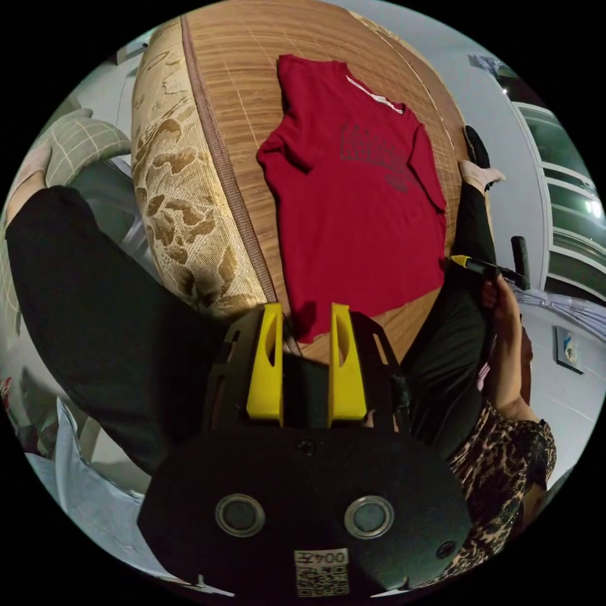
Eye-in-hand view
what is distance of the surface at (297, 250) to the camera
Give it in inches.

That's 7.6 inches.

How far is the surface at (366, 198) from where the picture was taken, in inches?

Somewhere near 9.0 inches.

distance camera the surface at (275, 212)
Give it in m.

Around 0.174 meters.

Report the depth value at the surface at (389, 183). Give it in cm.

24.4 centimeters or so.

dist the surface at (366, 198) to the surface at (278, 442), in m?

Around 0.293 meters, point to point.

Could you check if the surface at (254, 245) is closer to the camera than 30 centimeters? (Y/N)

Y

